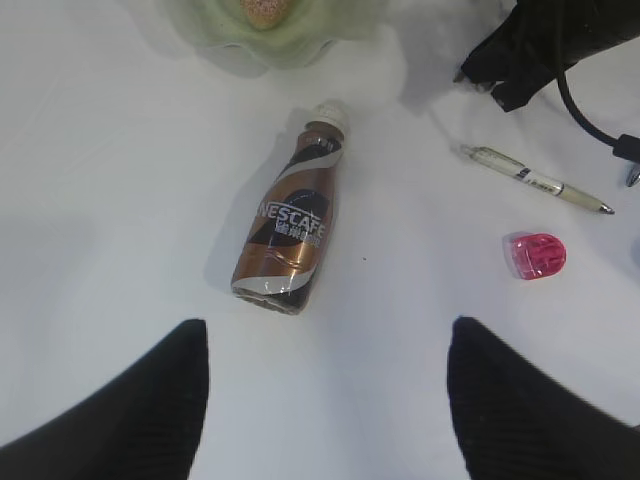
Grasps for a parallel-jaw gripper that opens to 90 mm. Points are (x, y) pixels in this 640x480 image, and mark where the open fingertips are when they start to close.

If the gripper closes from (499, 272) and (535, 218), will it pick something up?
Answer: No

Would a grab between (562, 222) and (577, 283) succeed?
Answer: No

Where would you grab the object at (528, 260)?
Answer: [[526, 223], [546, 289]]

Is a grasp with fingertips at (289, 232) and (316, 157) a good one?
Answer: No

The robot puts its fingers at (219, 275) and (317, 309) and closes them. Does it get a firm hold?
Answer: No

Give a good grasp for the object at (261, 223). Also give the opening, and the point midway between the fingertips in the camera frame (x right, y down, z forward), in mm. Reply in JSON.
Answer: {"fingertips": [[253, 186], [346, 218]], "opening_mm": 76, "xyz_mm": [-16, -16, 384]}

